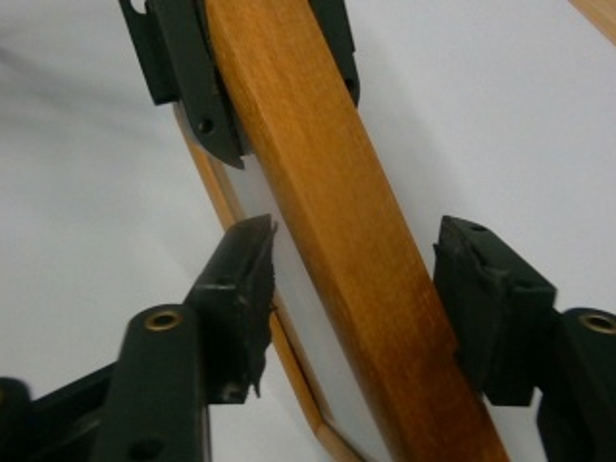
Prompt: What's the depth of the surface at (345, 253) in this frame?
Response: approximately 7.9 centimeters

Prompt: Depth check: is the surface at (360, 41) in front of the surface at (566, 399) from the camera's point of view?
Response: no

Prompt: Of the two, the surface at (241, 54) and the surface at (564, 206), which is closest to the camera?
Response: the surface at (241, 54)

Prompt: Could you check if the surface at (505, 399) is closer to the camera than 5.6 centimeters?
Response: no

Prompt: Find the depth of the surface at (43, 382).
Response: approximately 20.0 centimeters

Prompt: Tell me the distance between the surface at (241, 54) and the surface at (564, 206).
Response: approximately 26.0 centimeters

